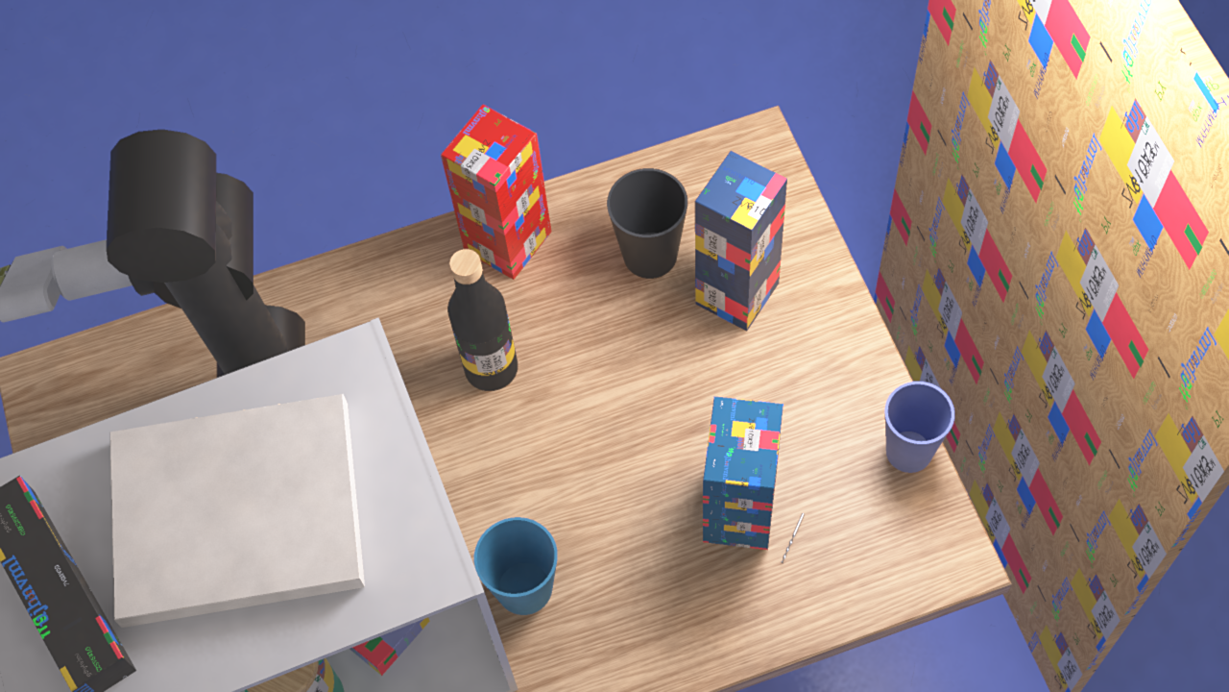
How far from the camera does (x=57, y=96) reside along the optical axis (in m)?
2.93

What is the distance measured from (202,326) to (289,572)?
0.980 feet

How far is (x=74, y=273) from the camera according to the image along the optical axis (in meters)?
1.59

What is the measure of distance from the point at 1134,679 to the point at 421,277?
1178 mm

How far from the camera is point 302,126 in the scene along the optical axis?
287.7 cm

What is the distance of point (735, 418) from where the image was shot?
5.433 ft

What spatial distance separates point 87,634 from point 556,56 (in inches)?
67.45

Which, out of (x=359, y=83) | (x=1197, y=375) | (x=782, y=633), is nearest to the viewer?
(x=1197, y=375)

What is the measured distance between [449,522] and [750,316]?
0.52 meters

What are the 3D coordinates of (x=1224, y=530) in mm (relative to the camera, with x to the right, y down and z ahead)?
(886, 267, 2478)

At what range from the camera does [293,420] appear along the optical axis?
1507 mm

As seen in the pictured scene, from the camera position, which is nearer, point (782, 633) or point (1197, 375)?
point (1197, 375)

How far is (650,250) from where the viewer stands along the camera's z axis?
184.9 cm

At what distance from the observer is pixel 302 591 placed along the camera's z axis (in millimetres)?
1441

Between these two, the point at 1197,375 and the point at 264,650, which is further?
the point at 1197,375

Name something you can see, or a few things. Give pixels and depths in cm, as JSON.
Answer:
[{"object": "box", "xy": [738, 239], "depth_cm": 172.6}, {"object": "cup", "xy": [916, 422], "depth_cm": 180.2}]

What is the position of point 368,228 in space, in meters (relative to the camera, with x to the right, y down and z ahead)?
(-0.401, -0.192, 2.779)

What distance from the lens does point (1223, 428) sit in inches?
62.50
